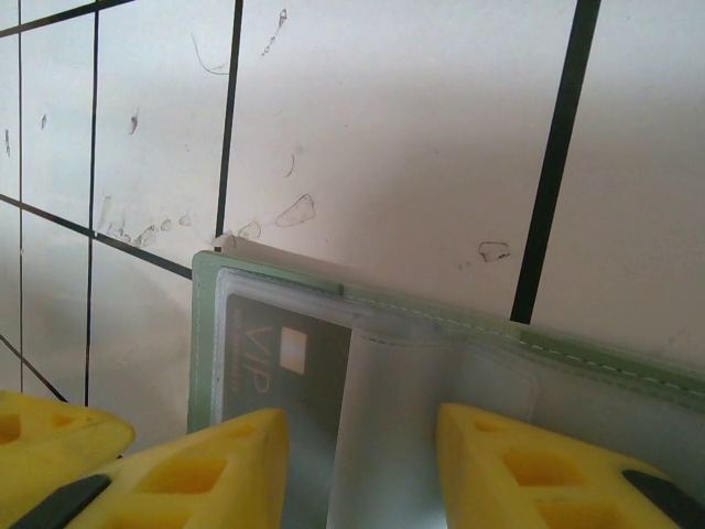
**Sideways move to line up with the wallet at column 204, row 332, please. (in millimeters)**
left: 50

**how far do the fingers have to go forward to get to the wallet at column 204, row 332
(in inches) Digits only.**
1.9

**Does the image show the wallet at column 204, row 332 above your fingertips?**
yes

